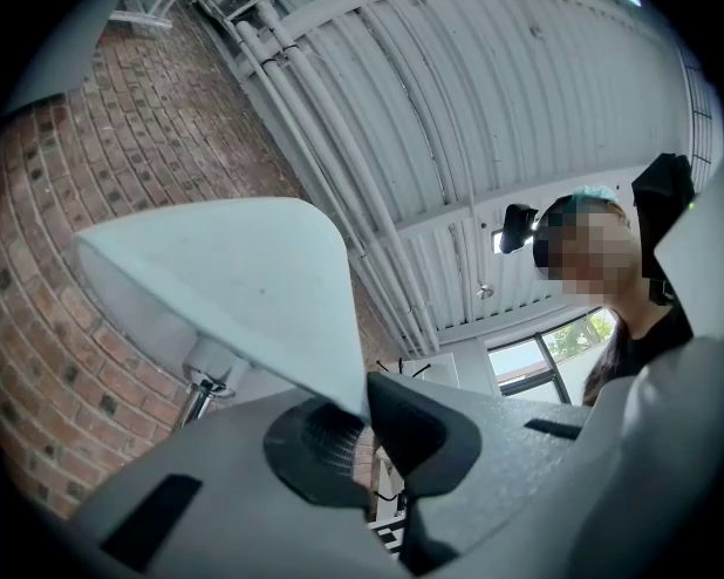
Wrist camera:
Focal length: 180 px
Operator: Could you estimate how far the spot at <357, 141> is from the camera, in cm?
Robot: 117.3 centimeters.
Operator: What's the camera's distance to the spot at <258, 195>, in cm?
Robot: 72.0 centimeters.
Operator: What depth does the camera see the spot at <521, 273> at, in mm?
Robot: 1807 millimeters.
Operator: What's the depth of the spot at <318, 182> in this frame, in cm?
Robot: 117.5 centimeters.
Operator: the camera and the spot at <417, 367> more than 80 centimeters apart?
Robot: Yes.
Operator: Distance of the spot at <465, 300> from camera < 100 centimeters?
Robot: No.
